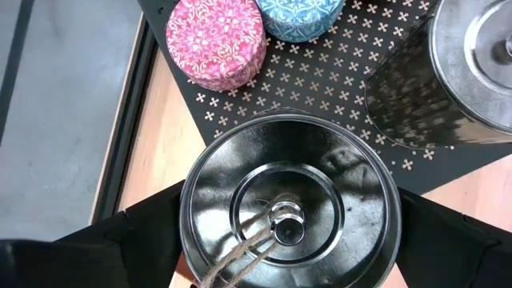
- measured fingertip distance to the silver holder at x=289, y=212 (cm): 3
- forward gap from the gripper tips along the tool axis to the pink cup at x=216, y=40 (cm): 7
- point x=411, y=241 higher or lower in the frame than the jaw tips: lower
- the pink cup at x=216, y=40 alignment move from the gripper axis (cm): 4 to the left / 6 up
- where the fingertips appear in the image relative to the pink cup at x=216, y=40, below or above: below
